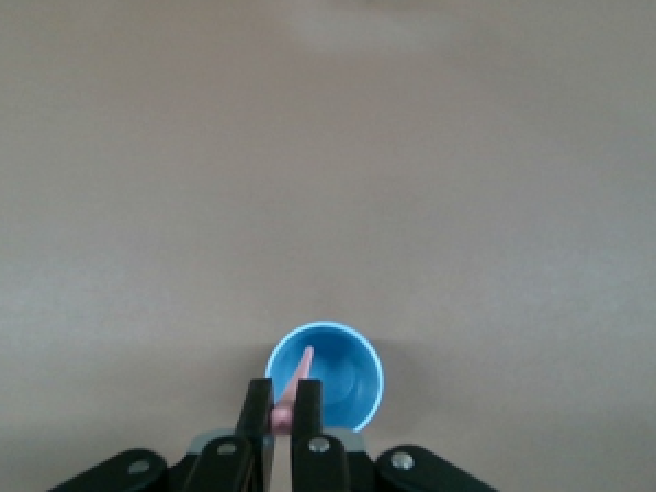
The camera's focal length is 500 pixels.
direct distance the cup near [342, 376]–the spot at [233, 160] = 22.9 centimeters.
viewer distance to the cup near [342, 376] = 39.6 centimeters.
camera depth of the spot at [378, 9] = 51.4 centimeters.
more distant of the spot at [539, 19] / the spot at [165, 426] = The spot at [539, 19].
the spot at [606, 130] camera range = 48.3 centimeters.
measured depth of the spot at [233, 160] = 48.1 centimeters.
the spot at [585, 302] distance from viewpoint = 45.1 centimeters.
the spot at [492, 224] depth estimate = 46.7 centimeters.
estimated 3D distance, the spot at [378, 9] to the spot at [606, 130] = 25.9 centimeters.
